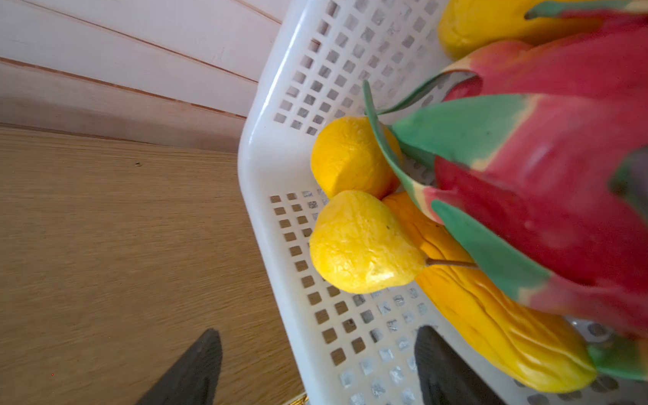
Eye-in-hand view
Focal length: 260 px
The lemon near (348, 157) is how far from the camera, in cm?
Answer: 16.0 centimetres
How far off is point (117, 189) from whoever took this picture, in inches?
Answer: 8.4 inches
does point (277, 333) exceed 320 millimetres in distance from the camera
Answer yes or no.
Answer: no
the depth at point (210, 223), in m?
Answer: 0.236 metres
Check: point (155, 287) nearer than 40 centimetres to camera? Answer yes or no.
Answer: yes
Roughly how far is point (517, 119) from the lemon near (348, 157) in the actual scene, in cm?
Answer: 9.5 centimetres
